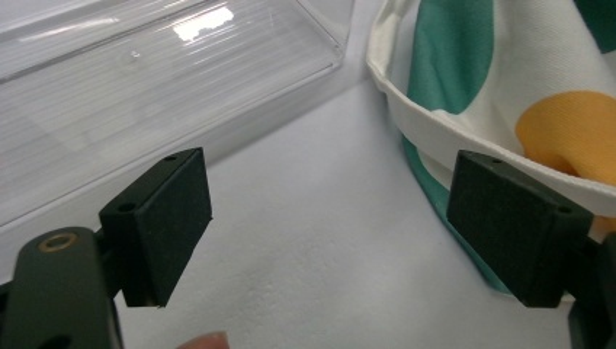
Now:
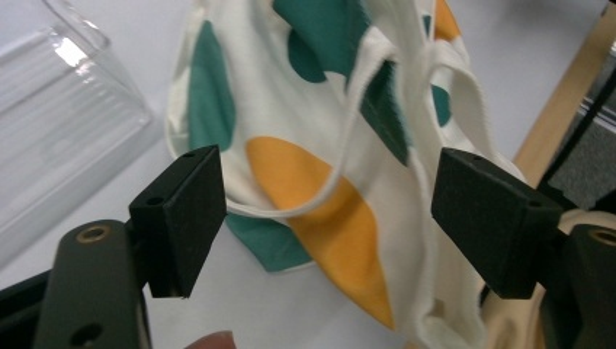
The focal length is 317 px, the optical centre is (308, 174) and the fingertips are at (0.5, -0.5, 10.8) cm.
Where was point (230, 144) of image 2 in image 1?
[466, 107]
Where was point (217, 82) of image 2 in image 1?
[467, 23]
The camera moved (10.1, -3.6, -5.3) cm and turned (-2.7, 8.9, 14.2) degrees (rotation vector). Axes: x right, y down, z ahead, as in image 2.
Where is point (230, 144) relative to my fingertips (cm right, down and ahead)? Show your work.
In image 1: (466, 107)
Lens distortion: small
Without the rotation = (466, 107) rotated by (2.7, -8.9, -14.2) degrees = (389, 66)
Disparity in x = 389 - 230 = 159 px
Pixels from centre = 389 - 308 = 81 px
Depth = (focal length × move right - pixels from centre × move ahead) / disparity = (317 × 10.1 - 81 × (-5.3)) / 159 = (3201.7 - (-429.3)) / 159 = 3631 / 159 = 22.8 cm
Right of the camera = (x - centre x) × depth / focal length = (230 - 308) × 22.8 / 317 = -5.6 cm
Down from the camera = (y - centre y) × depth / focal length = (144 - 174) × 22.8 / 317 = -2.2 cm
From the fingertips = (right, down, depth) - fingertips = (-5.6, -2.2, 22.8) - (0.5, -0.5, 10.8) = (-6.1, -1.7, 12.0) cm
Between the fingers? no
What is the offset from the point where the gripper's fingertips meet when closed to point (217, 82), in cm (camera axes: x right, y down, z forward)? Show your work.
In image 1: (467, 23)
Lens distortion: small
Without the rotation = (467, 23) rotated by (2.7, -8.9, -14.2) degrees = (372, -15)
Disparity in x = 372 - 217 = 155 px
Pixels from centre = 372 - 308 = 64 px
Depth = (focal length × move right - pixels from centre × move ahead) / disparity = (317 × 10.1 - 64 × (-5.3)) / 155 = (3201.7 - (-339.2)) / 155 = 3540.9 / 155 = 22.8 cm
Right of the camera = (x - centre x) × depth / focal length = (217 - 308) × 22.8 / 317 = -6.5 cm
Down from the camera = (y - centre y) × depth / focal length = (82 - 174) × 22.8 / 317 = -6.6 cm
From the fingertips = (right, down, depth) - fingertips = (-6.5, -6.6, 22.8) - (0.5, -0.5, 10.8) = (-7.0, -6.1, 12.0) cm
Between the fingers? no
